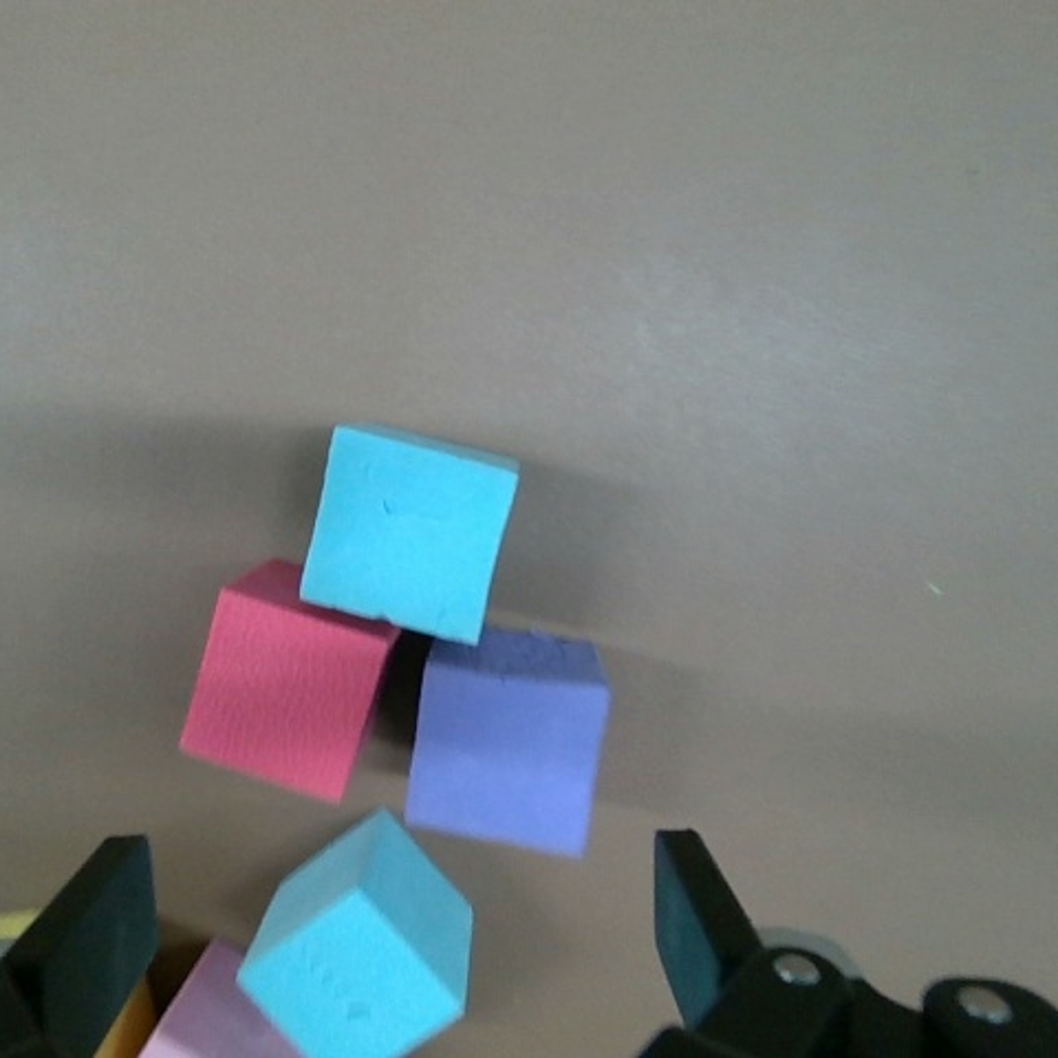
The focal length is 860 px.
A grasp on the purple block at (512, 715) requires a jaw opening of about 60 millimetres.
In this image, the depth of the purple block at (512, 715) is roughly 284 millimetres.
A grasp on the pink block at (292, 671) requires a jaw opening of about 59 millimetres.
Seen from the camera, the pink block at (292, 671) lies at a depth of 284 millimetres.
The distance separating the pink block at (292, 671) and the purple block at (512, 715) is roughly 75 millimetres.
